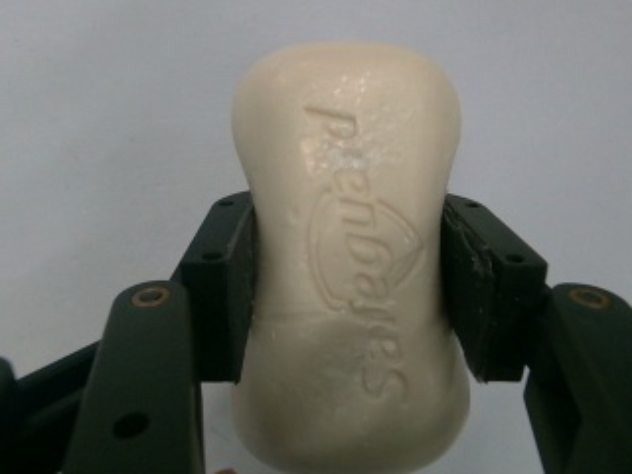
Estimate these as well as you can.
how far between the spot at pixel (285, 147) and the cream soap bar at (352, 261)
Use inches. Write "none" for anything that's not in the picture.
0.9 in
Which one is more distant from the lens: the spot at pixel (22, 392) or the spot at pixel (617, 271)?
the spot at pixel (617, 271)
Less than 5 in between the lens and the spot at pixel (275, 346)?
yes
